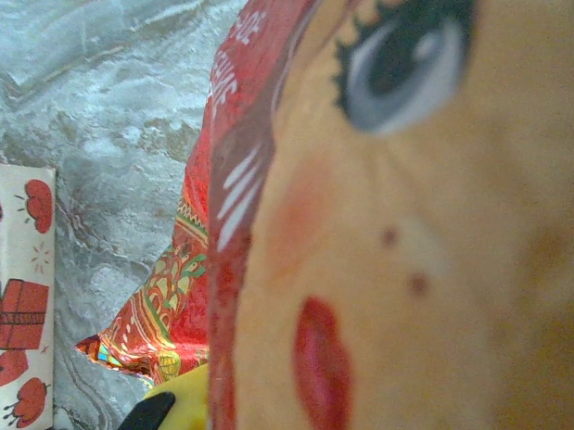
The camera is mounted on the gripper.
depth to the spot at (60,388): 288 millimetres.
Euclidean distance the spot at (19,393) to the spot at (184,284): 230 millimetres.
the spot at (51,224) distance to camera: 289 millimetres.
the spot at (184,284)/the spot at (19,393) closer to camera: The spot at (184,284).
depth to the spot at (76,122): 289 millimetres.
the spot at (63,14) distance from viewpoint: 298 millimetres.
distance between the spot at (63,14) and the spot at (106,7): 46 millimetres.
